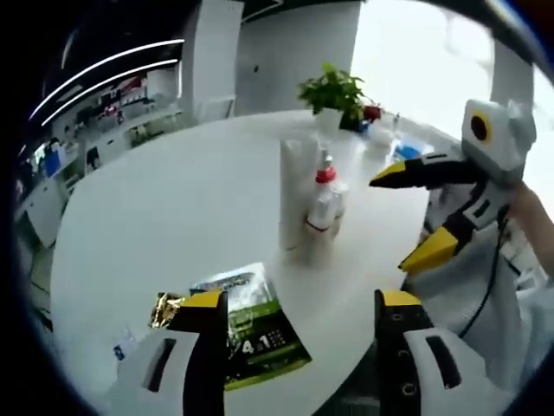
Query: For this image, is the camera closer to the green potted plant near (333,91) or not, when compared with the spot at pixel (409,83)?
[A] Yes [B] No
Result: [A]
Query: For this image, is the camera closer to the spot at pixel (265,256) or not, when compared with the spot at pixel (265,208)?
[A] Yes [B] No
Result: [A]
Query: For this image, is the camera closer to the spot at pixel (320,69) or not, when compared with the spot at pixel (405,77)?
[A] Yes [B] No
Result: [B]
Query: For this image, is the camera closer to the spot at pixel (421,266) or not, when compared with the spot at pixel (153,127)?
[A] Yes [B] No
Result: [A]
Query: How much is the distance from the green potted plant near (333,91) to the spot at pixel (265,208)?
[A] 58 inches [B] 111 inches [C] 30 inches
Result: [C]
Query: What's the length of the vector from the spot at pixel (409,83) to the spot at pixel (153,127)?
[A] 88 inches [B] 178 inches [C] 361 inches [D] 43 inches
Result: [B]
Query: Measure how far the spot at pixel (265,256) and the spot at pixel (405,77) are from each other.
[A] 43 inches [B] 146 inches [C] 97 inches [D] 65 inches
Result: [C]
